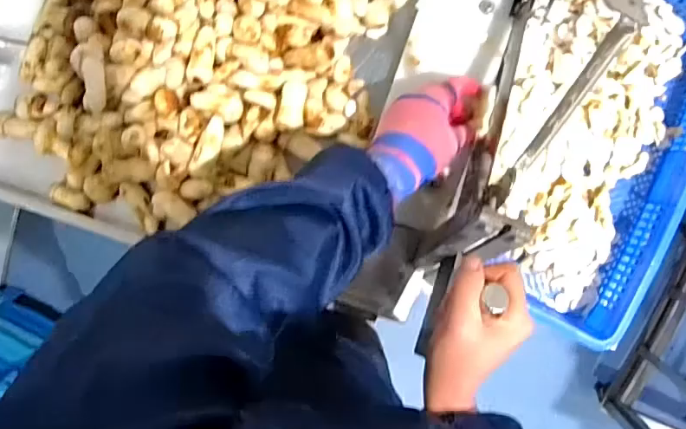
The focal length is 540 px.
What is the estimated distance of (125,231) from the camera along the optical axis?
1.670 feet

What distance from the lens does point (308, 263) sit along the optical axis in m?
0.359

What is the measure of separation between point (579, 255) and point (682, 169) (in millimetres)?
222

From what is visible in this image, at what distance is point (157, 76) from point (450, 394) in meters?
0.365

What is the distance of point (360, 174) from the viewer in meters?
0.375

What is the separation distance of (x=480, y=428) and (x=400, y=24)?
15.20 inches

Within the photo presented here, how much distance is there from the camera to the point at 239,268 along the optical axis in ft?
1.071

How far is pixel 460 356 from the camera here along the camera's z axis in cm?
35.2

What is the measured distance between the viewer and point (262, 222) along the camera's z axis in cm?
36.4

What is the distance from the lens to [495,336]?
34.7 cm

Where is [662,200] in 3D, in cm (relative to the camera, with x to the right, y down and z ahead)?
(49.7, -3.5, 72.9)

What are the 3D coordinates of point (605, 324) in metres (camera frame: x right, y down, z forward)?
(0.398, 0.156, 0.726)

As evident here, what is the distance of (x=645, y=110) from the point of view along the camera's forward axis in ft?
2.385

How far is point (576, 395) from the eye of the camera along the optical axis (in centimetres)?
135.6

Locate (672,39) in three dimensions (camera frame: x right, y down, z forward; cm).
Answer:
(54.0, -30.8, 73.0)
